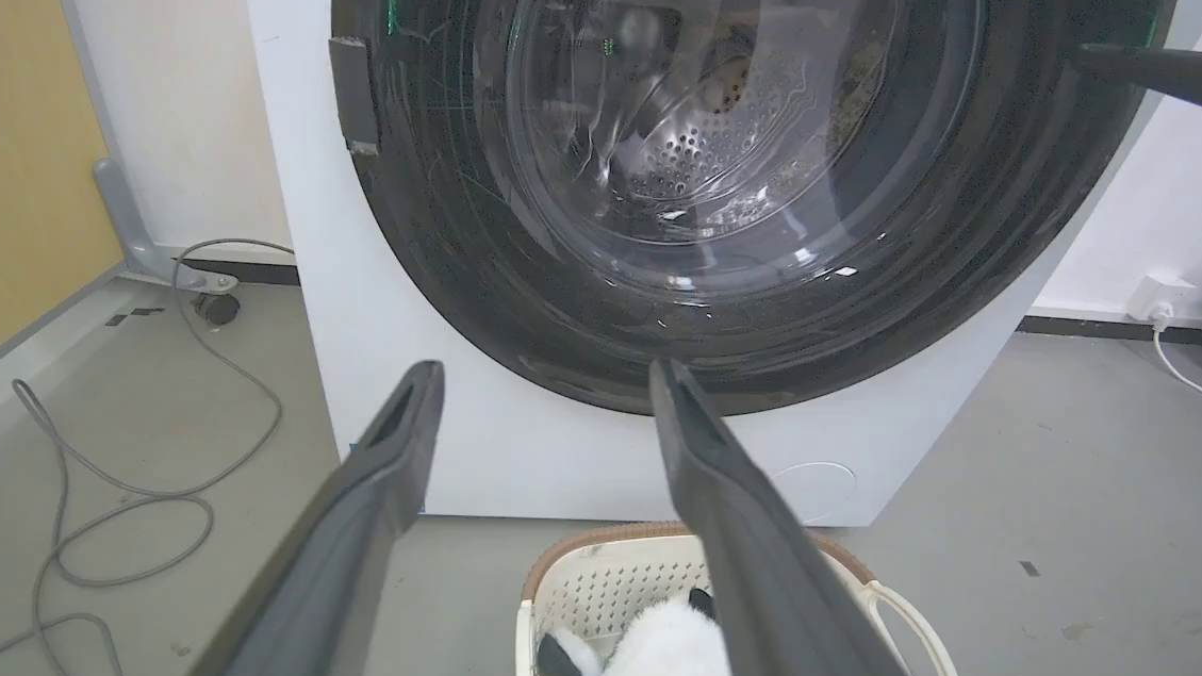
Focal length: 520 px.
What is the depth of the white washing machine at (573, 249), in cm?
40.3
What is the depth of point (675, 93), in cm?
37.4
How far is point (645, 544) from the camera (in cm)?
45.5
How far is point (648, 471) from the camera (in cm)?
54.3
